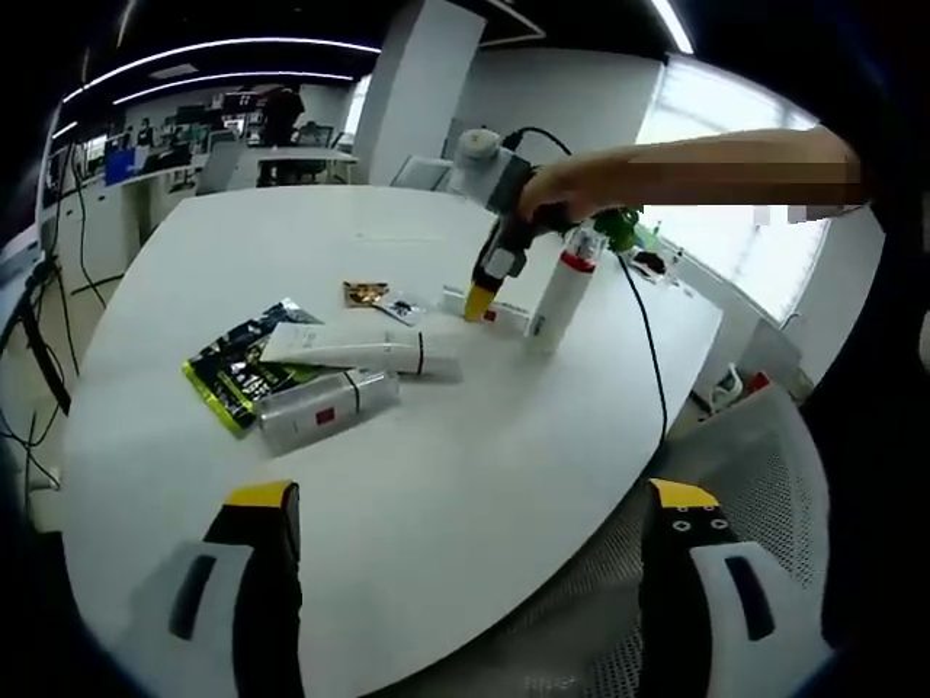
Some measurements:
In this image, is the red-capped bottle narrower than 3 inches?
Yes.
Which sits further from the lens, the white table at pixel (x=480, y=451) or the red-capped bottle?
The red-capped bottle.
